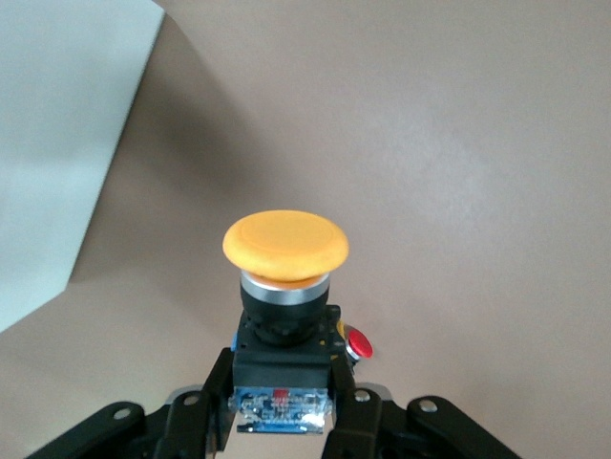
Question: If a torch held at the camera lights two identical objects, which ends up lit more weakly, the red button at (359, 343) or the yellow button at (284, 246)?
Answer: the red button

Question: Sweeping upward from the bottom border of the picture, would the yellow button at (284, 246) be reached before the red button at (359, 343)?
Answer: no

